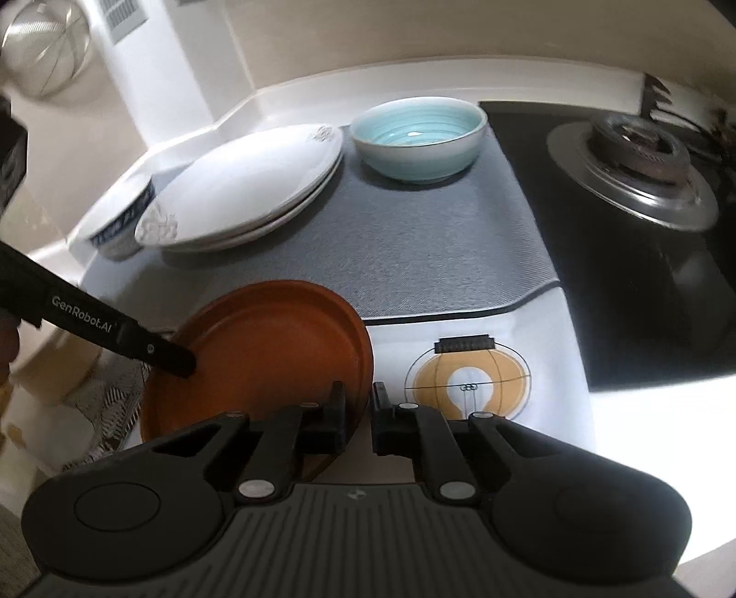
What's the depth of the spot at pixel (268,64) in this frame? -> ~18.1 inches
What's the depth of the spot at pixel (280,186) in this frame? -> ~12.5 inches
What's the depth of the spot at pixel (612,279) in this frame? -> ~7.2 inches
What's the depth of the spot at pixel (516,198) in this frame? -> ~9.4 inches
What's the depth of the spot at pixel (484,201) in this frame? -> ~9.9 inches
